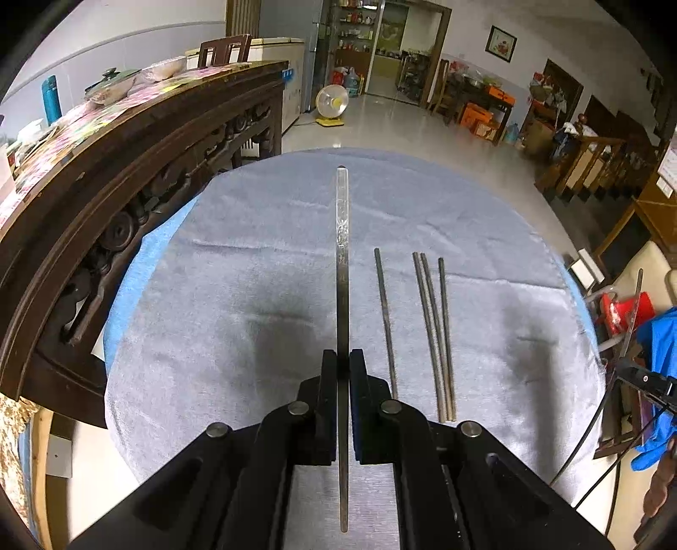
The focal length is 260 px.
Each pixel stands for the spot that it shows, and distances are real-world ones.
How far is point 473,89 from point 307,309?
4.483 m

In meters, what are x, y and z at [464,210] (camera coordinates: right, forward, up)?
(0.283, 0.498, 0.179)

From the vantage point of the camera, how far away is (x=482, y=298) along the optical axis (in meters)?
0.359

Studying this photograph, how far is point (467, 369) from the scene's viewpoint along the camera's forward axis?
0.955ft

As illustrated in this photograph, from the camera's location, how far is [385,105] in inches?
125.83

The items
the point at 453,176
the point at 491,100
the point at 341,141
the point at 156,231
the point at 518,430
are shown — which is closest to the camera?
the point at 518,430

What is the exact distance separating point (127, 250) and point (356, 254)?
0.372m

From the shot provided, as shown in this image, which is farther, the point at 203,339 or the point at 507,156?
the point at 507,156

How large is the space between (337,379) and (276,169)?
511 millimetres

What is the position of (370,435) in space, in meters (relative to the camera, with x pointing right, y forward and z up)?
(0.011, 0.070, -0.044)

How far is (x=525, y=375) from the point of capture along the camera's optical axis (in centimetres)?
29.0

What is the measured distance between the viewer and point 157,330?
10.68 inches

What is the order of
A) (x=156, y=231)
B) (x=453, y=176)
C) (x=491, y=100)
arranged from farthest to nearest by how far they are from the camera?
1. (x=491, y=100)
2. (x=453, y=176)
3. (x=156, y=231)

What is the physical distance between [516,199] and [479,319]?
2.636 m

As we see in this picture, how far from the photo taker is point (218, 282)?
0.321 m

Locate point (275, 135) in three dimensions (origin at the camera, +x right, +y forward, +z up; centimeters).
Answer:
(-22.6, 83.4, 59.4)

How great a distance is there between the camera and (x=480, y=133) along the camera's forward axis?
10.131 ft

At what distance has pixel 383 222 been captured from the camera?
0.425 m

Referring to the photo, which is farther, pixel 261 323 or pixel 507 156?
pixel 507 156

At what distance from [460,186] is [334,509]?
27.27 inches

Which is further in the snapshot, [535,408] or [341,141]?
[341,141]

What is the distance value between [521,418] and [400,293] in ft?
0.831

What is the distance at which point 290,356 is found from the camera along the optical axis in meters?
0.279
